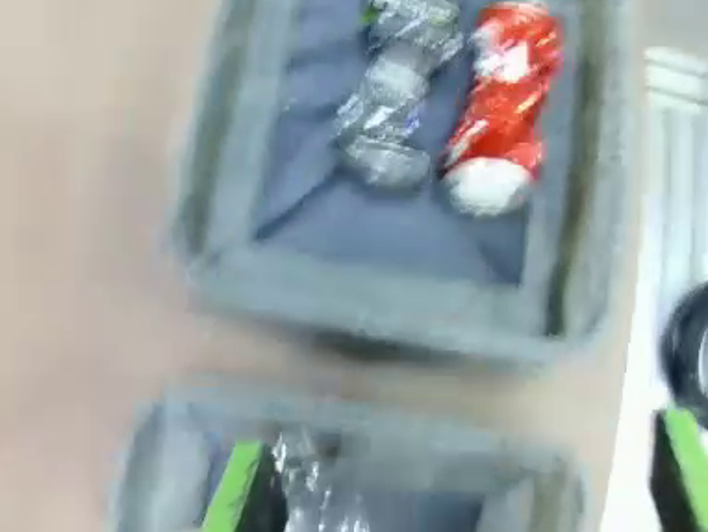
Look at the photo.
<question>What's the range from the camera to the spot at <101, 247>?</question>
<answer>38.7 cm</answer>
<question>I'd like the distance from the camera to the spot at <130, 26>.</question>
<answer>40.8 cm</answer>
<question>Find the distance between the spot at <588, 236> and the camera.</question>
<answer>34.0 cm</answer>
<question>How distant is the spot at <449, 6> from the spot at <619, 358>?</question>
<answer>24.6 cm</answer>
